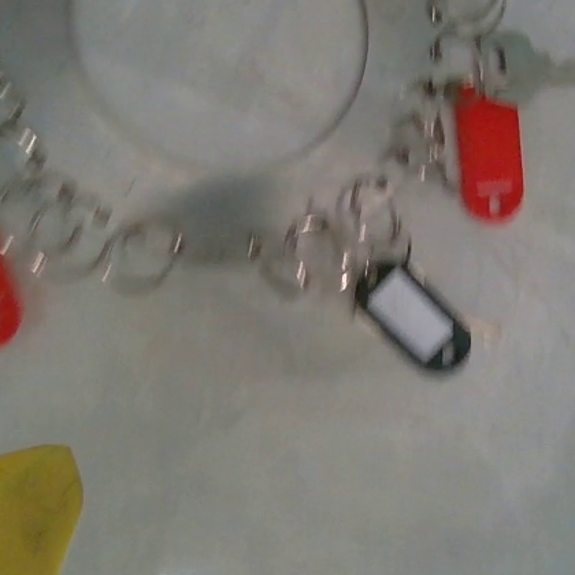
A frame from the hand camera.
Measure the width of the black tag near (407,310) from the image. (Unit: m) 0.022 metres.
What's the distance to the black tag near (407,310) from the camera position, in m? 0.179 metres.
